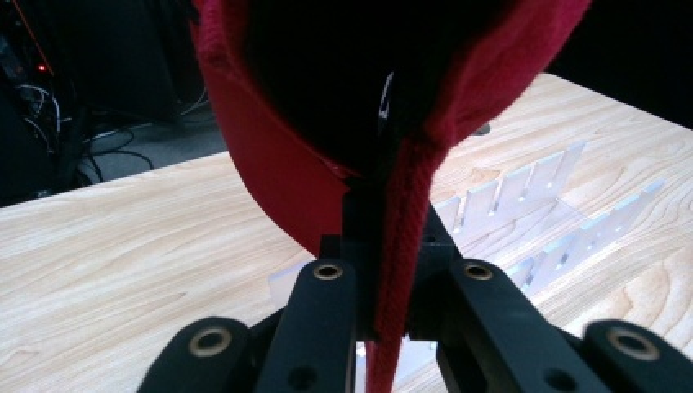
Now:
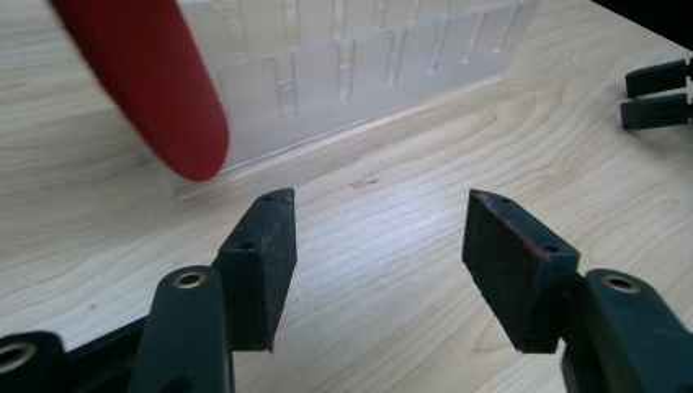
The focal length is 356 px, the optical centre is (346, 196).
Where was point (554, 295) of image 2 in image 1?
on the gripper
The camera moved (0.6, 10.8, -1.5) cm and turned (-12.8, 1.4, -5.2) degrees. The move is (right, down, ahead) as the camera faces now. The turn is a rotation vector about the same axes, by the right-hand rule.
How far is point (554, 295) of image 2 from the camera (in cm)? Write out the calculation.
Same point in image 1: it moves with the camera, so can't triangulate
Depth ≈ 7.3 cm
